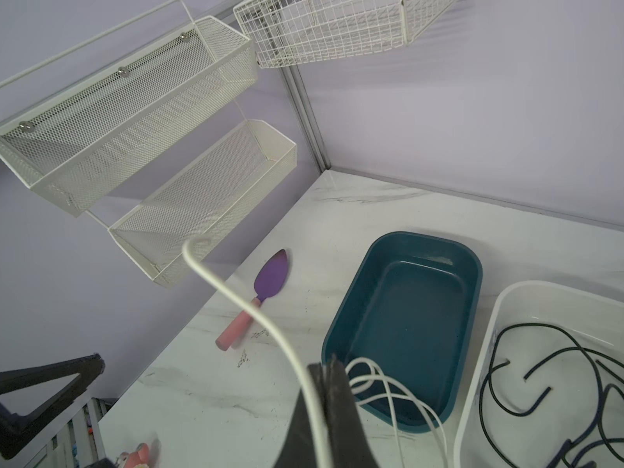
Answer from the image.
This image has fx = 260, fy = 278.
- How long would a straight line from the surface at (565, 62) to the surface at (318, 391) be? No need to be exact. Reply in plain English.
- The Euclidean distance from the surface at (565, 62) to the surface at (318, 391) measures 46 cm.
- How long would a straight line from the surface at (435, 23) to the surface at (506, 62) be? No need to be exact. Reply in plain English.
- The Euclidean distance from the surface at (435, 23) to the surface at (506, 62) measures 11 cm.
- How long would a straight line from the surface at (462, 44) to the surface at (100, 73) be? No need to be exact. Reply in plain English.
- The Euclidean distance from the surface at (462, 44) to the surface at (100, 73) measures 53 cm.
